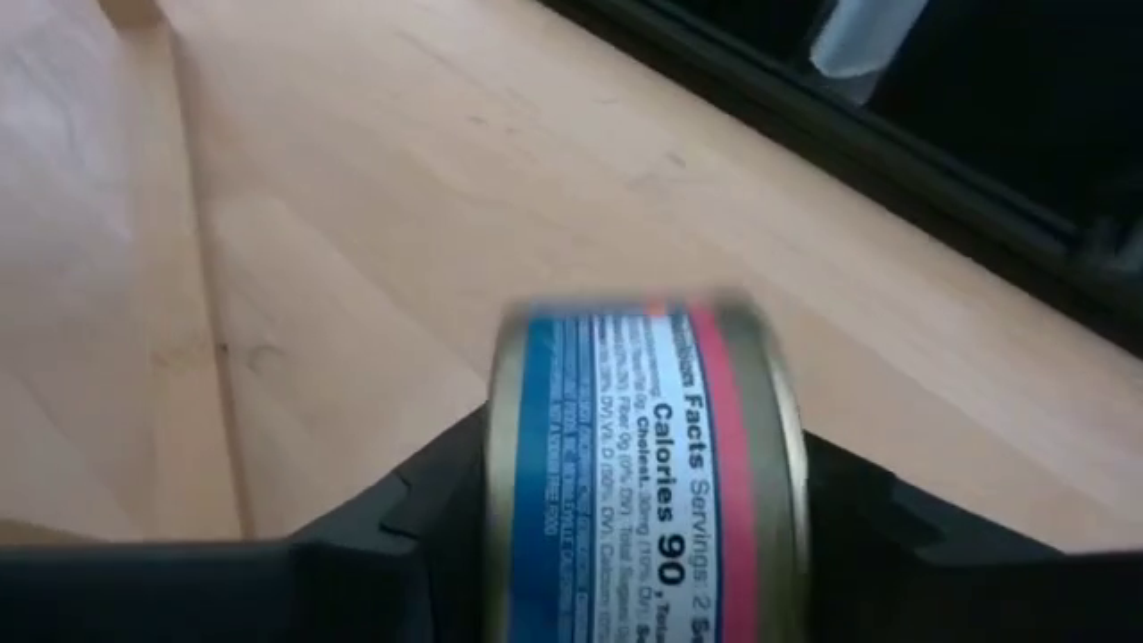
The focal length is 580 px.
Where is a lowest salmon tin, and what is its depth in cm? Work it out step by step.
Position in the image: (649, 533)
Endpoints: (486, 468), (806, 468)
Size in the image = 806 - 486 = 320 px
Real size: about 4.3 cm
Depth = focal length * real size / size in the image = 580 * 4.3 / 320 = 7.8 cm
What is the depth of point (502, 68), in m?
0.254
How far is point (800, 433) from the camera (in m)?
0.082
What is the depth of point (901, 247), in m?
0.220
